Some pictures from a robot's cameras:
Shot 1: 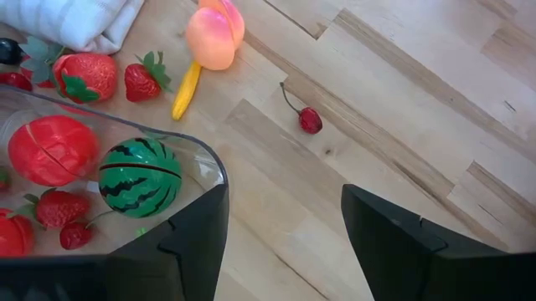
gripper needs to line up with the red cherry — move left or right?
left
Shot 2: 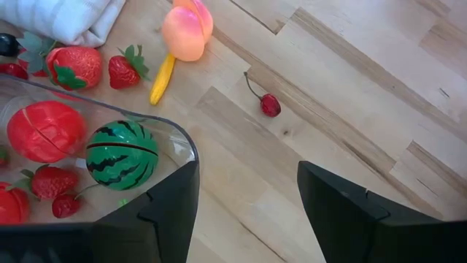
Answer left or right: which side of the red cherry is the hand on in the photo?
right
